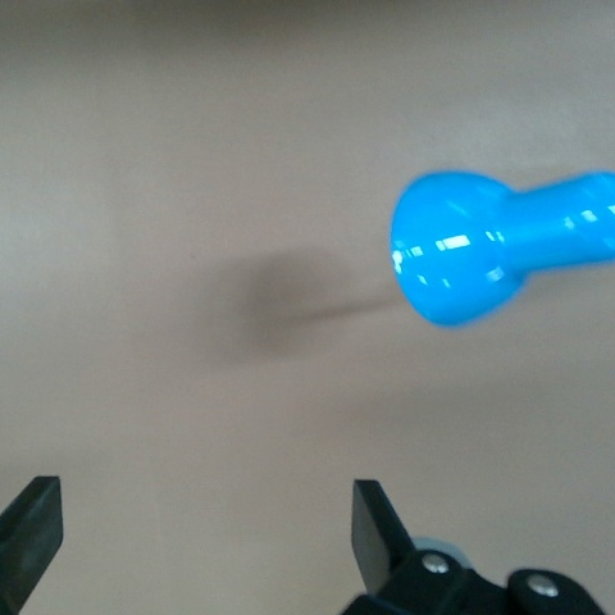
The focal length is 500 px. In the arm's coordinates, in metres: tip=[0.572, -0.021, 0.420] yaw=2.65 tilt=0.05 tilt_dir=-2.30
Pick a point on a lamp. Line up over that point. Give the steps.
Lamp: at (497, 250)
Where the gripper would land: (227, 334)
Error right in the picture ≈ 0.176 m
Error up in the picture ≈ 0.085 m
Picture right, in the arm's axes = (cos(yaw), sin(yaw)) = (cos(2.65), sin(2.65)) = (-0.882, 0.472)
Picture up, in the arm's axes = (-sin(yaw), cos(yaw)) = (-0.472, -0.882)
Move = error right · picture right + error up · picture up = 0.176 · (-0.882, 0.472) + 0.085 · (-0.472, -0.882) = (-0.195, 0.008) m
New position = tip + move = (0.572, -0.021) + (-0.195, 0.008) = (0.377, -0.013) m
Distance to move = √((-0.195)² + 0.008²) = 0.195 m
Lined up to begin with (within 0.02 m)? 0.195 ≥ 0.02, so no
